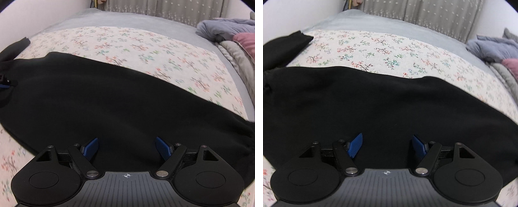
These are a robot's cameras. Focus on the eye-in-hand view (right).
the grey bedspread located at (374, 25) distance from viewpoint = 0.586 m
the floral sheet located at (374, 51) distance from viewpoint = 0.329 m
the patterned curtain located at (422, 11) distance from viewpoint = 1.502 m
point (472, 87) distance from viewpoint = 0.304 m
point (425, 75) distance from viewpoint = 0.288 m
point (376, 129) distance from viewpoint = 0.155 m
